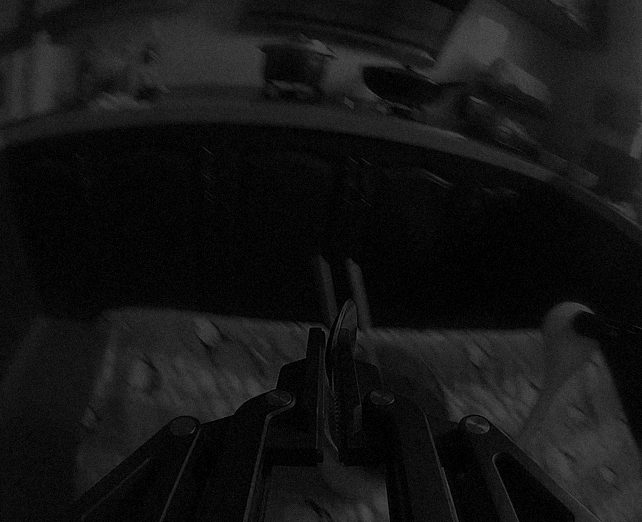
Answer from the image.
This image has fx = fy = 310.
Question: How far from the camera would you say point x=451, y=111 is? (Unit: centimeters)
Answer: 131.1 centimeters.

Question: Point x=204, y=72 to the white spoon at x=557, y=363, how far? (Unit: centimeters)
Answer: 139.6 centimeters.

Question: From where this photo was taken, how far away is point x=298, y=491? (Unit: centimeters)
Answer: 25.7 centimeters.

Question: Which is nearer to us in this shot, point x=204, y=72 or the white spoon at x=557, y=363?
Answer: The white spoon at x=557, y=363.

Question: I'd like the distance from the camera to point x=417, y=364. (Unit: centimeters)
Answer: 26.8 centimeters.

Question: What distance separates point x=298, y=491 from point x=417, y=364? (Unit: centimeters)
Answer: 18.5 centimeters.

